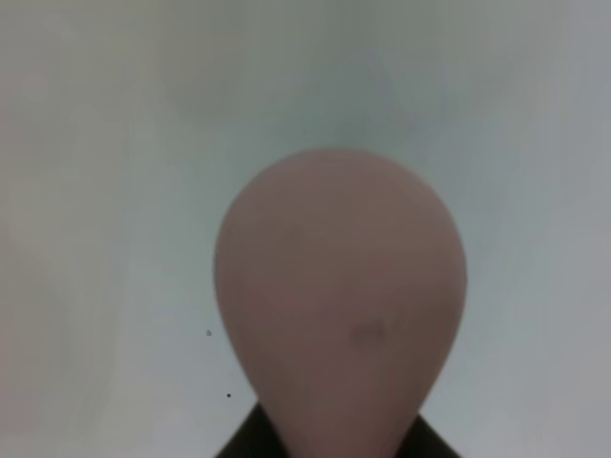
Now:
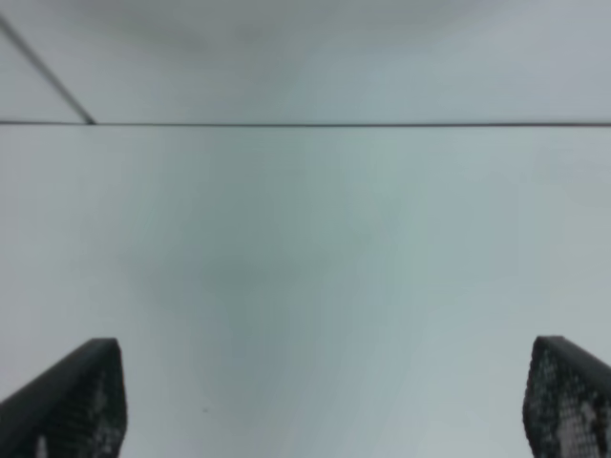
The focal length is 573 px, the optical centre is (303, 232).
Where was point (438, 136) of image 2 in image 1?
out of view
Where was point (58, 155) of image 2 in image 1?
out of view
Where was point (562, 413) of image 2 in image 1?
on the gripper
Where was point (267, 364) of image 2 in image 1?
[408, 55]
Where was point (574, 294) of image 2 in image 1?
out of view
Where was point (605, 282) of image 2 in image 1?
out of view
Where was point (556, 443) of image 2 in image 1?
on the gripper
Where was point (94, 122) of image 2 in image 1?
out of view
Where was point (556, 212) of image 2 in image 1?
out of view
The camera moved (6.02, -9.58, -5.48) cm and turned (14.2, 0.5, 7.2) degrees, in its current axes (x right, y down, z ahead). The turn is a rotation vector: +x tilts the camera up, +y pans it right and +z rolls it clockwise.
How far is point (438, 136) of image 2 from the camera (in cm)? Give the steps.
Same point in image 1: out of view, so can't triangulate
Estimated depth ≈ 35.3 cm
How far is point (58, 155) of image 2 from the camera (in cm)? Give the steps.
Same point in image 1: out of view, so can't triangulate
Estimated depth ≈ 34.9 cm
